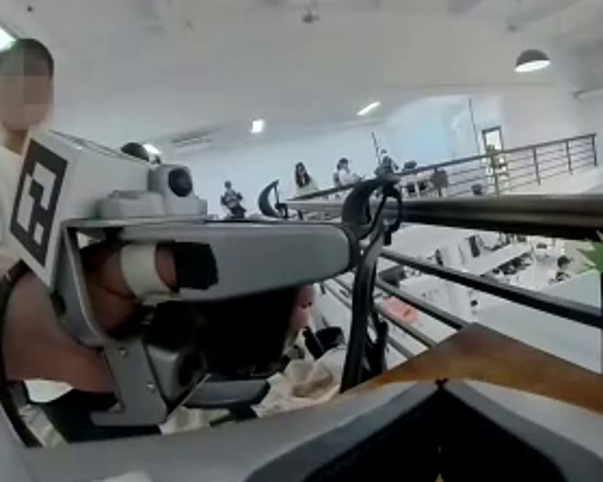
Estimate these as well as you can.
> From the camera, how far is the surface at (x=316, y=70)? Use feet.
14.3 feet
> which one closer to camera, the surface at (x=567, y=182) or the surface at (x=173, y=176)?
The surface at (x=173, y=176)
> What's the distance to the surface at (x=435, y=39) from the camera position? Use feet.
13.4 feet
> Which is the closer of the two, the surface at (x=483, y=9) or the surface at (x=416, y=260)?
The surface at (x=416, y=260)
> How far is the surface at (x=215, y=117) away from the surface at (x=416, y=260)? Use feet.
13.8 feet
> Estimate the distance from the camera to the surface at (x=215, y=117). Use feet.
15.1 feet
